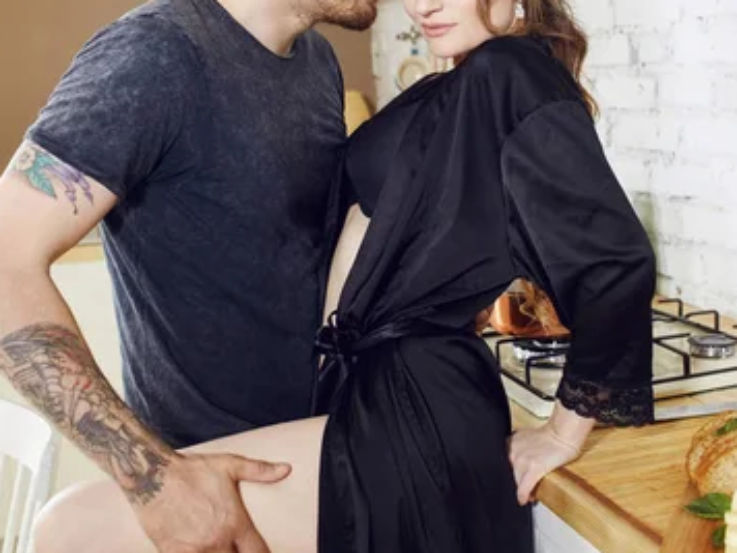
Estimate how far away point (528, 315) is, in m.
1.81
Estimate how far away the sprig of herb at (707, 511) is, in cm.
105.1
